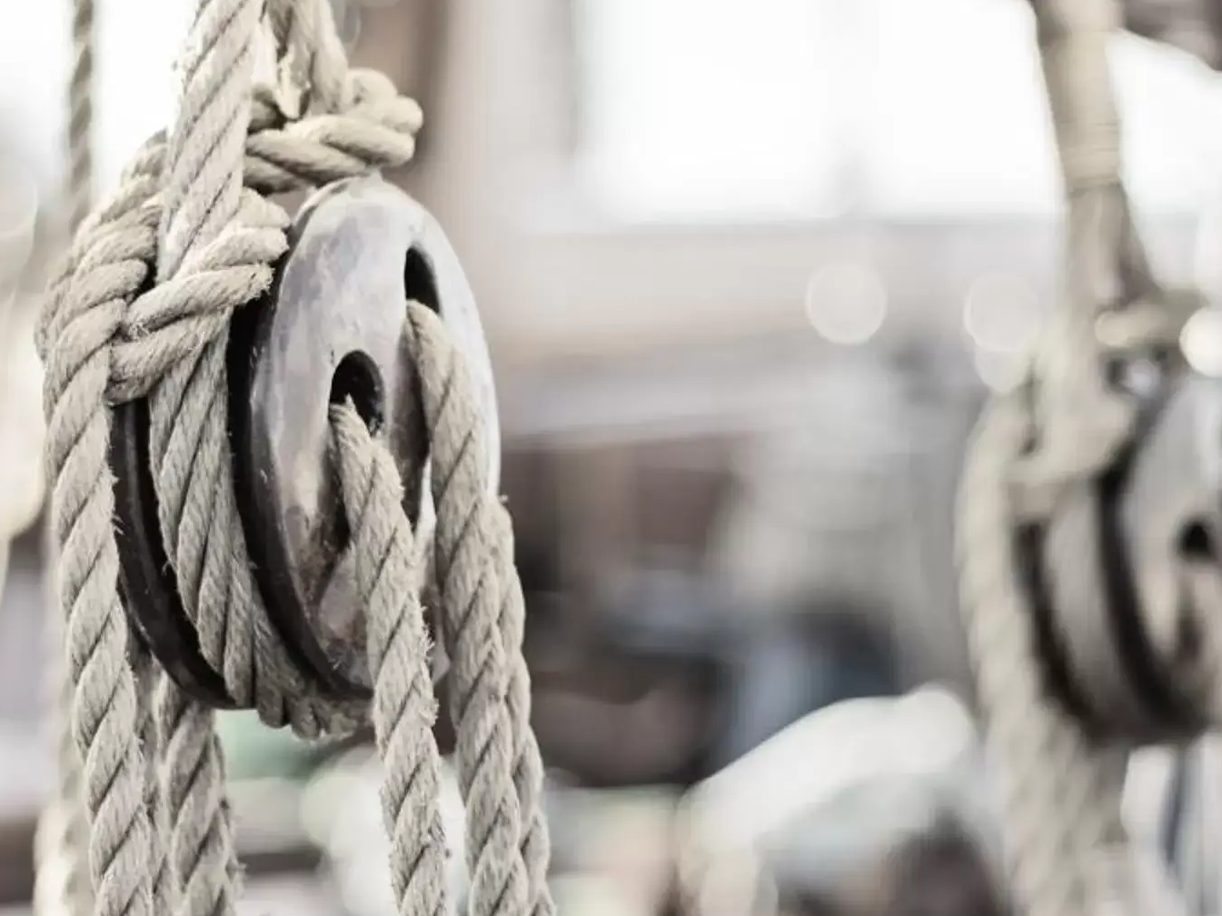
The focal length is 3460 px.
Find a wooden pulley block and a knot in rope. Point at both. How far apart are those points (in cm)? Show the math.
Wooden pulley block: pixel (292, 425), depth ~ 98.7 cm
Knot in rope: pixel (193, 294), depth ~ 98.1 cm
Gap across the image ~ 4.6 cm
Depth gap = 98.7 - 98.1 = 0.6 cm
Total distance = sqrt(gap across the image**2 + depth gap**2) = sqrt(4.6**2 + 0.6**2) = 4.6 cm
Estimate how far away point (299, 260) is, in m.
0.998
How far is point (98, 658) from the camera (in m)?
0.981
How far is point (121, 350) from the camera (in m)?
0.992
